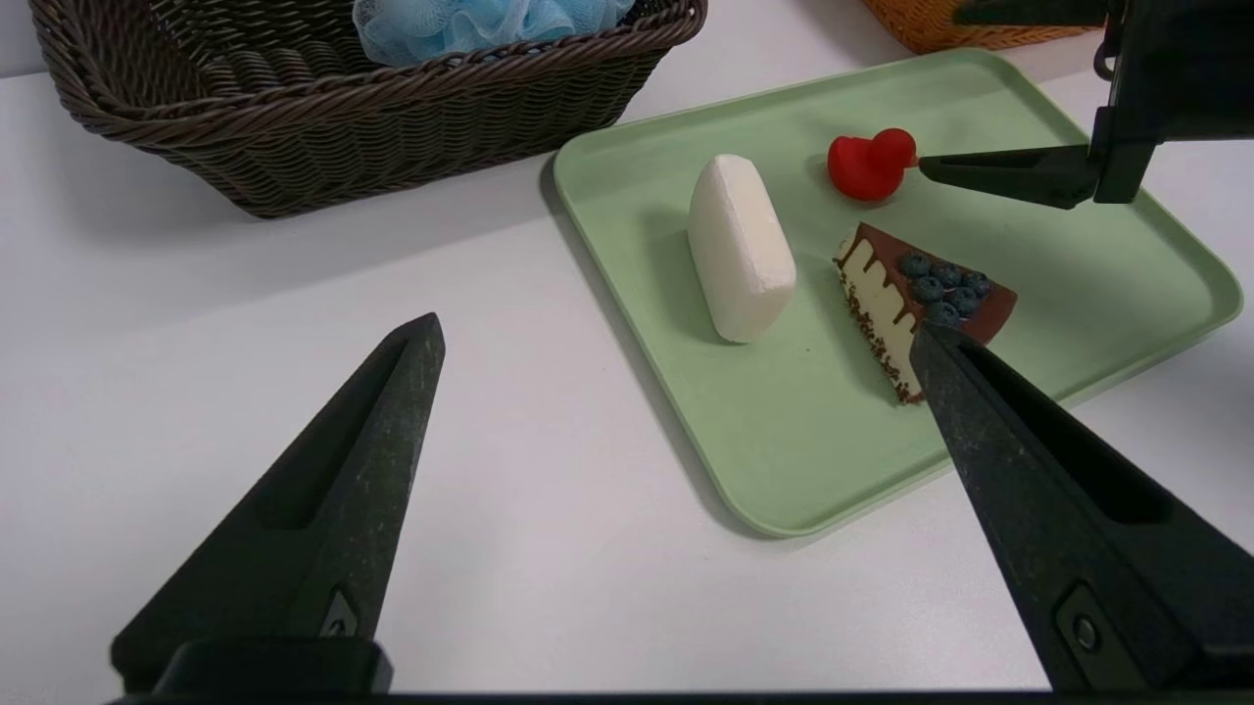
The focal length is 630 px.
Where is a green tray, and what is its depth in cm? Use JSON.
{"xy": [811, 446], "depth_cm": 31.9}
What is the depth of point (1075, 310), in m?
0.383
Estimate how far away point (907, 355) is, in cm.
32.5
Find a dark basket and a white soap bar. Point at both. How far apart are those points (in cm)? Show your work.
Dark basket: at (223, 81), depth ~ 37.7 cm
White soap bar: at (742, 256), depth ~ 30.1 cm
Offset in the image plane ~ 32.1 cm
Depth offset = 37.7 - 30.1 = 7.6 cm
Distance = sqrt(offset in the image plane**2 + depth offset**2) = sqrt(32.1**2 + 7.6**2) = 33.0 cm
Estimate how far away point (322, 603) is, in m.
0.071
